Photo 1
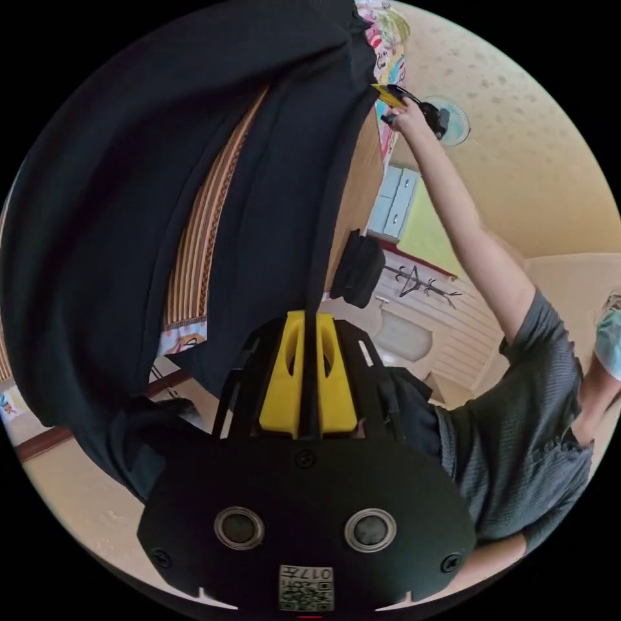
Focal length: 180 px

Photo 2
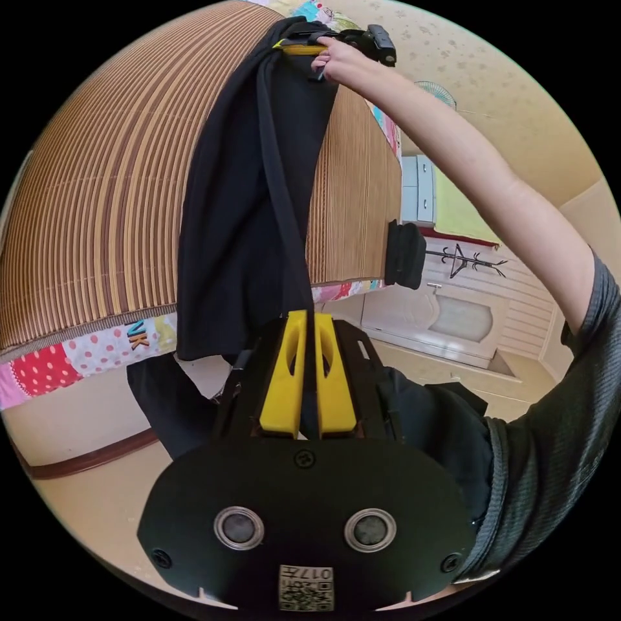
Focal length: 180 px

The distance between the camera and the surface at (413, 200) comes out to 1.84 meters.
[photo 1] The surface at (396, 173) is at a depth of 1.72 meters.
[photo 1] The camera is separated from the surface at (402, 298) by 2.67 meters.
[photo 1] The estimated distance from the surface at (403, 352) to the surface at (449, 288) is 1.33 meters.
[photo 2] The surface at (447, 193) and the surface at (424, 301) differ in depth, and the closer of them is the surface at (447, 193).
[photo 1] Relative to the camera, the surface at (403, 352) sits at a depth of 2.94 meters.
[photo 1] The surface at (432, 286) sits 2.41 meters from the camera.
